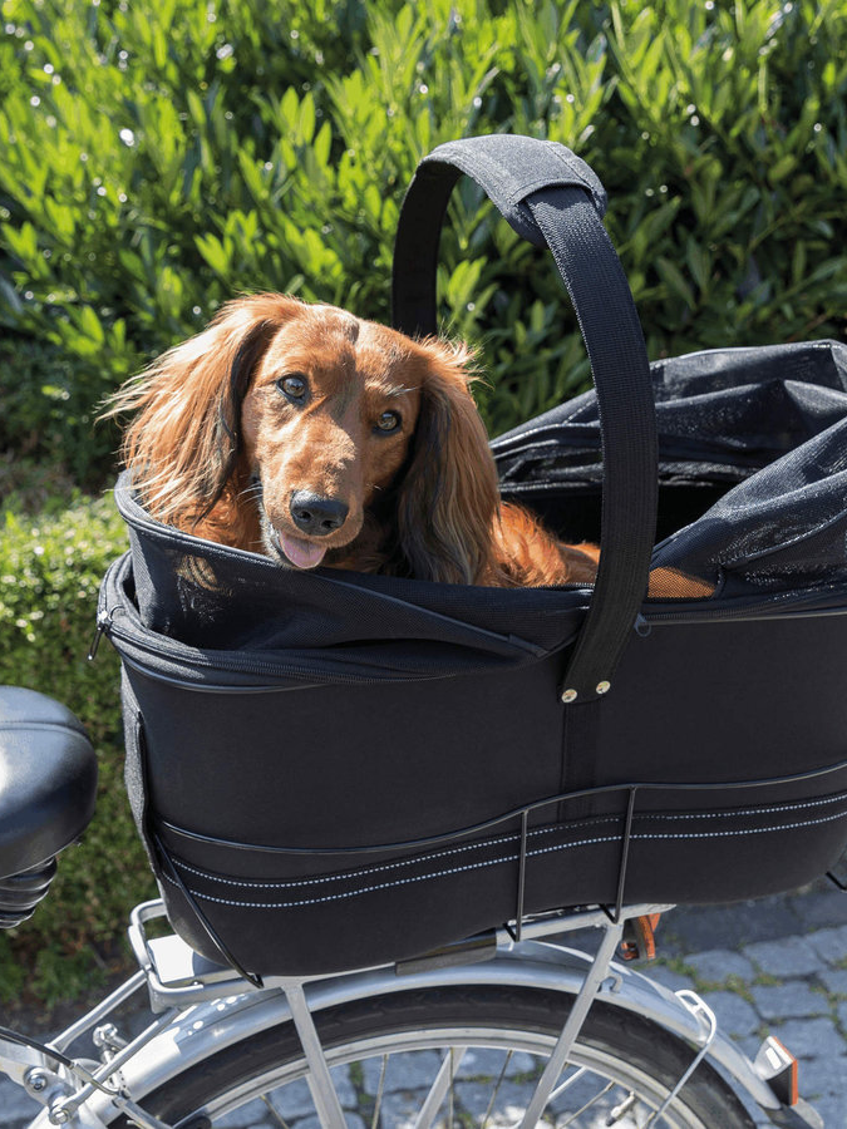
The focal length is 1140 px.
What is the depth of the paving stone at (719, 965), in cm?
345.7
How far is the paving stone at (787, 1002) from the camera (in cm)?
330.5
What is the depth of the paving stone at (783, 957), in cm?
349.2
